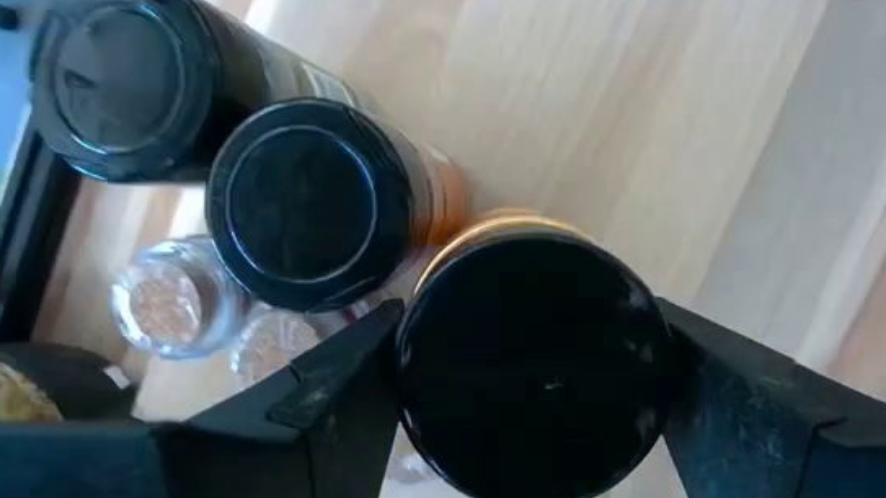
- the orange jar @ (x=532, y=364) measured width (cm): 4.6
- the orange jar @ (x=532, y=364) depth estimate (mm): 85
